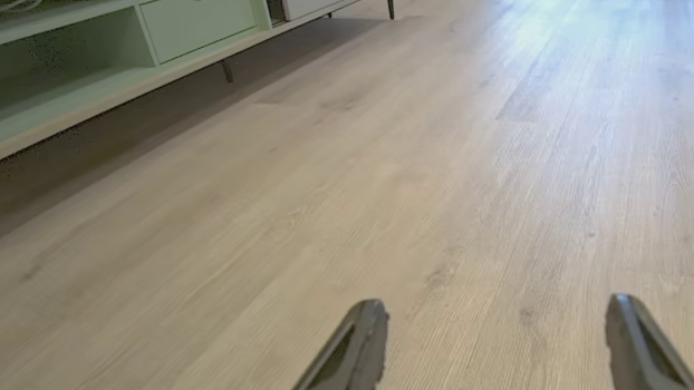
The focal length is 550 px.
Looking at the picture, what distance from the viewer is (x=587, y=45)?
198.5 centimetres

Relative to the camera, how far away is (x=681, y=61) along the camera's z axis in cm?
170.2

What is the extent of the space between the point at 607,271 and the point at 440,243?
299 mm

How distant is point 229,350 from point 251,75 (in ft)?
4.530

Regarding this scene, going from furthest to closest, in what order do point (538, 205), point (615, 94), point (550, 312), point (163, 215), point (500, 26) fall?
1. point (500, 26)
2. point (615, 94)
3. point (163, 215)
4. point (538, 205)
5. point (550, 312)

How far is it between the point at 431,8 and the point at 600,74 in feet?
4.319

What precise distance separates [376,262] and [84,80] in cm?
89.0

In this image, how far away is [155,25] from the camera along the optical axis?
1468 millimetres

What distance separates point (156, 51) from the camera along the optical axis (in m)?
1.482

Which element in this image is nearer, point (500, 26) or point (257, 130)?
point (257, 130)

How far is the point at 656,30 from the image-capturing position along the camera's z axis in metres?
2.065

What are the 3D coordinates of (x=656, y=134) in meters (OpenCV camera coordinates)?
(0.754, -0.155, 1.247)

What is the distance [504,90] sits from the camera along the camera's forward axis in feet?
5.437

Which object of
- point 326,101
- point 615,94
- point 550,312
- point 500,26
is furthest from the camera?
point 500,26

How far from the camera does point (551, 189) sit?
3.566ft

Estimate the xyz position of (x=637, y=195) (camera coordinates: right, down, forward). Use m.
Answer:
(0.574, -0.001, 1.017)

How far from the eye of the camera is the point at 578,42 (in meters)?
2.024

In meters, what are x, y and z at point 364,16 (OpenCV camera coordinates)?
(0.093, -0.864, 2.799)

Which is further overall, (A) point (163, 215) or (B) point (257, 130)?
(B) point (257, 130)

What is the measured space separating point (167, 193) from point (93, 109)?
229 millimetres

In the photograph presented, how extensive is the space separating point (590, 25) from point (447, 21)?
0.638 meters

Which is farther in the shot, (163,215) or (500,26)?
(500,26)

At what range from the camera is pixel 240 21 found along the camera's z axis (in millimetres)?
1726
